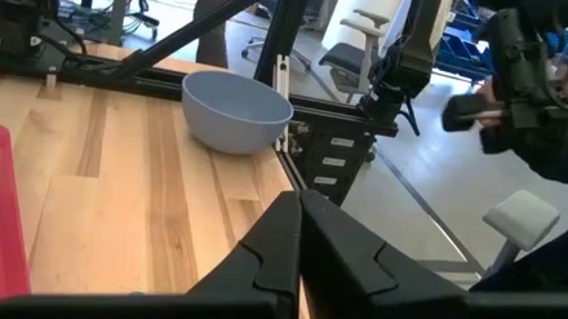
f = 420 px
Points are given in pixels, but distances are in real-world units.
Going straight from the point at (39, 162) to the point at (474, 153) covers 366.3 centimetres.
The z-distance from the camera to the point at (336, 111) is 77.4 centimetres.
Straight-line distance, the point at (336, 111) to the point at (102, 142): 43.1 centimetres.
